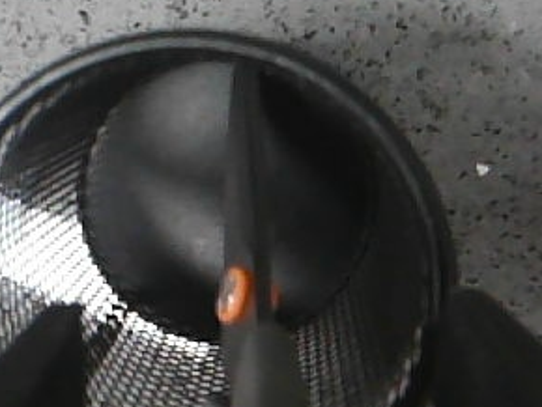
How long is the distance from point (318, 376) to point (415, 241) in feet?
0.18

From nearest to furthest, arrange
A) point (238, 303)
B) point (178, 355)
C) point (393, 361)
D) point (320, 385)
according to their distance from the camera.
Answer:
point (238, 303)
point (393, 361)
point (320, 385)
point (178, 355)

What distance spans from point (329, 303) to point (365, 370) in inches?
2.35

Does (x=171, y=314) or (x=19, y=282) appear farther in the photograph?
(x=171, y=314)

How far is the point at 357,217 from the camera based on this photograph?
23.4cm

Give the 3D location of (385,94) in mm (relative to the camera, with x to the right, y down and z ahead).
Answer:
(31, -30, 246)

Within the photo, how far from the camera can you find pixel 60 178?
0.22 m

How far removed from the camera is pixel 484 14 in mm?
243

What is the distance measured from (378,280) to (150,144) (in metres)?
0.07

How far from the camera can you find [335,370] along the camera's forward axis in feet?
0.63

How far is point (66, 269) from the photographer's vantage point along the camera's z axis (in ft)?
0.72

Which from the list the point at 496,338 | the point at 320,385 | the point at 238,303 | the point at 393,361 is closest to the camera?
the point at 496,338

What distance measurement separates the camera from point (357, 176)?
23.3 cm

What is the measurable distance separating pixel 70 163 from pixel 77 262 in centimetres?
2.4

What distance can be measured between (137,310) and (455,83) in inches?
4.06

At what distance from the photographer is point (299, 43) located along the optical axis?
24.5 centimetres

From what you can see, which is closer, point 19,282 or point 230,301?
point 230,301

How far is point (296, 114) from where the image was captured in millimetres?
229

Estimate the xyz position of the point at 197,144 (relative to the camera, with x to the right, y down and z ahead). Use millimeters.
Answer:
(-19, -15, 235)

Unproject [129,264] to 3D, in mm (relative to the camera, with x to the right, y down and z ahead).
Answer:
(-36, 16, 239)

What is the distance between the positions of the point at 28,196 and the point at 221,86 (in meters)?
0.06

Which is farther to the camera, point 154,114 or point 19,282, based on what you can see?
point 154,114

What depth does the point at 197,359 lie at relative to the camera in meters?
0.23
